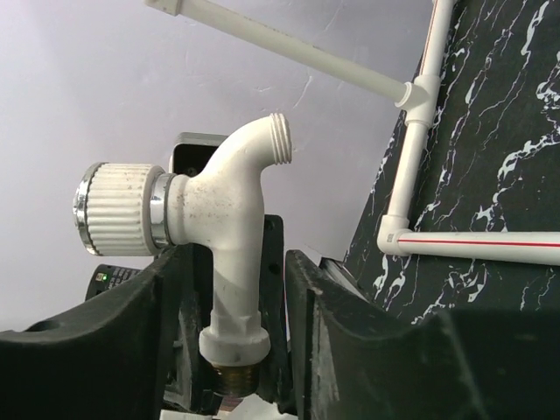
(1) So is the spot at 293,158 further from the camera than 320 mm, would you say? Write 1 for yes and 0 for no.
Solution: 1
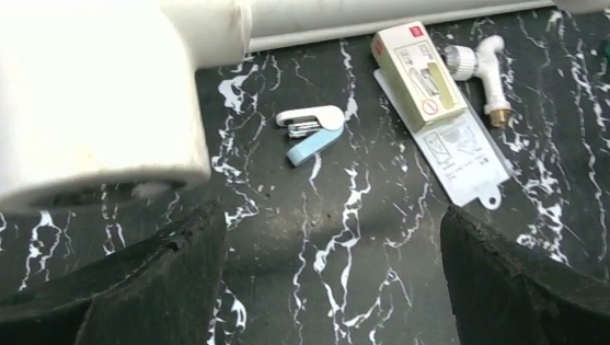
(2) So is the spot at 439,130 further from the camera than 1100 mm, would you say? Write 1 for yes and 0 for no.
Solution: 0
